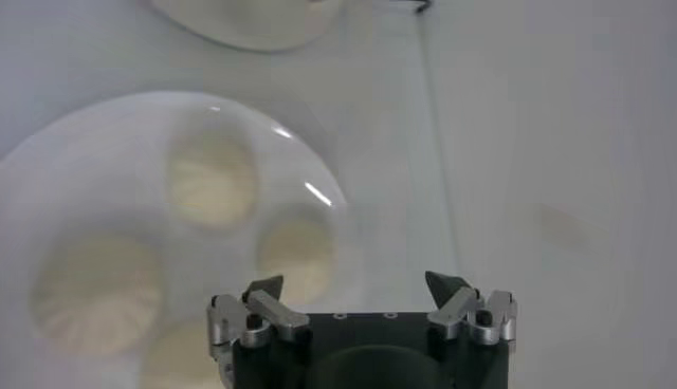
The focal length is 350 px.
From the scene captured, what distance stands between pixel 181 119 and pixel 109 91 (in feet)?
0.202

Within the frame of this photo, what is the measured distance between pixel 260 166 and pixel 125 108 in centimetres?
12.3

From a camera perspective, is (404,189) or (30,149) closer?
(30,149)

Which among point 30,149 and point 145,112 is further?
point 145,112

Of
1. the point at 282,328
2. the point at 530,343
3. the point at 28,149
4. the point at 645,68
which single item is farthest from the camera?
the point at 530,343

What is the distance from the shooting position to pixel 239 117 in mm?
332

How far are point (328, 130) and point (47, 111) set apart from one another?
25.9 centimetres

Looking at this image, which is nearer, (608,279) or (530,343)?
(608,279)

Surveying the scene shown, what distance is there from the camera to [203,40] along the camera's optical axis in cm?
34.5

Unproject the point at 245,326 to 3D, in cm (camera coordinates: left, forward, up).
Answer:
(4.0, 14.8, -5.3)

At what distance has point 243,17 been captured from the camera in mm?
365

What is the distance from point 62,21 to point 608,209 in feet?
1.813

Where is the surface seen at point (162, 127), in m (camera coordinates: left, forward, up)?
(0.152, 0.294, 0.062)

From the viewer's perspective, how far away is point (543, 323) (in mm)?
446

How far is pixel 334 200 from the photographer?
14.80 inches

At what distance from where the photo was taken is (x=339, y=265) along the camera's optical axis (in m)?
0.372

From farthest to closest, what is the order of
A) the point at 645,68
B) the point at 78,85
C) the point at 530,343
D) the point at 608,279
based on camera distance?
the point at 530,343, the point at 608,279, the point at 645,68, the point at 78,85

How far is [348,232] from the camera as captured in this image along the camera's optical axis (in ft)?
1.248

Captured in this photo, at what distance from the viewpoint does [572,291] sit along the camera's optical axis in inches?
16.37

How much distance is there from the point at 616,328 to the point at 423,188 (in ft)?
0.890

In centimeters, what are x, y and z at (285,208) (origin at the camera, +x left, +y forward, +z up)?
(5.7, 35.5, -0.8)

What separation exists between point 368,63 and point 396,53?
64mm

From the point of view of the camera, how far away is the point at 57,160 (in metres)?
0.249
